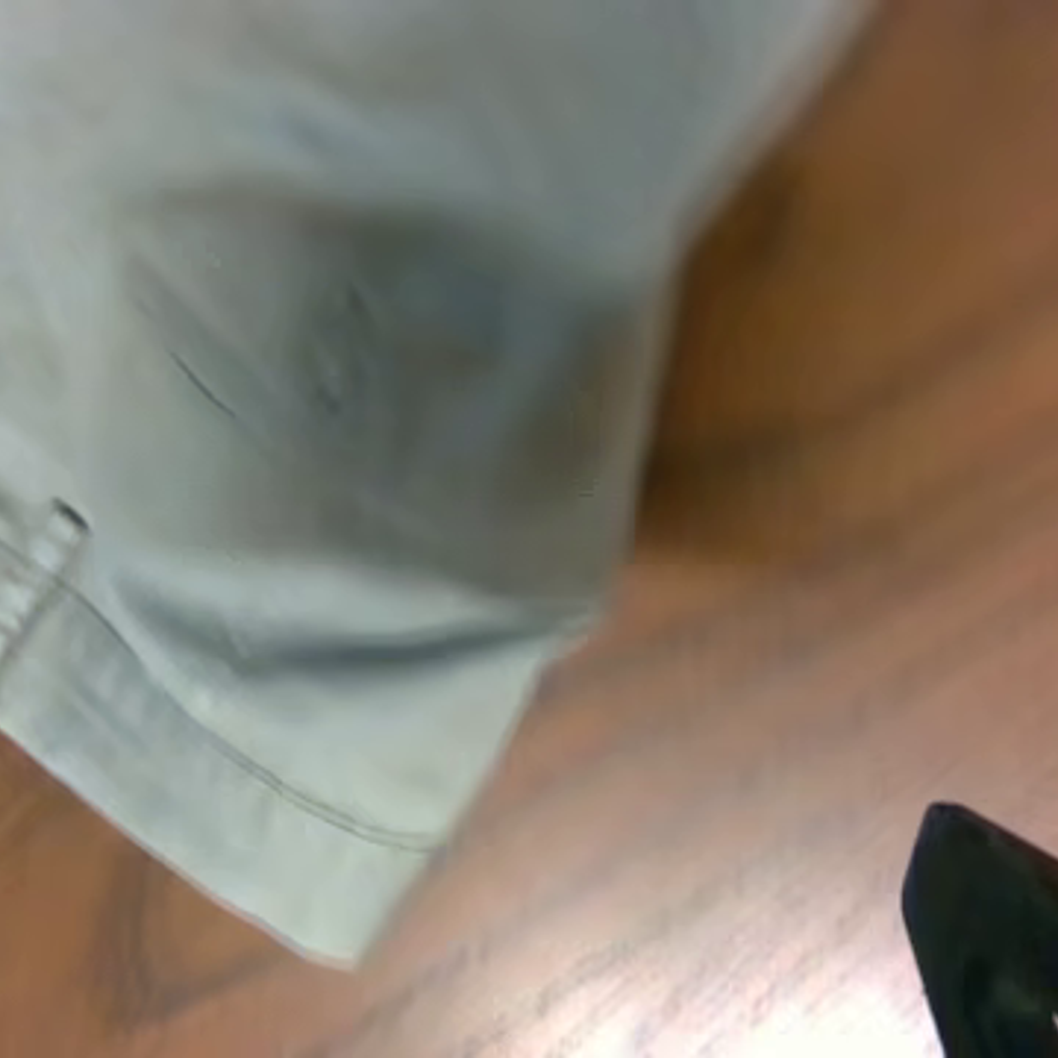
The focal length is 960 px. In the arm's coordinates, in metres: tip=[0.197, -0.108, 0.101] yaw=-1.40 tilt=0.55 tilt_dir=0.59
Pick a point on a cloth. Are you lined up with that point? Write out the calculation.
Cloth: pixel (183, 371)
Spot straight below the gripper: (567, 724)
Offset right in the picture: about -0.074 m
Offset up in the picture: about 0.073 m
Picture right, in the arm's axes = (cos(yaw), sin(yaw)) = (cos(-1.40), sin(-1.40)) = (0.170, -0.985)
Picture up, in the arm's axes = (-sin(yaw), cos(yaw)) = (0.985, 0.170)
Move = offset right * picture right + offset up * picture up = -0.074 * (0.170, -0.985) + 0.073 * (0.985, 0.170) = (0.059, 0.085) m
Target = tip + move = (0.197, -0.108) + (0.059, 0.085) = (0.256, -0.023) m
Length of the move = sqrt(0.059^2 + 0.085^2) = 0.103 m
Lined up (within 0.02 m)? 0.103 >= 0.02, so no
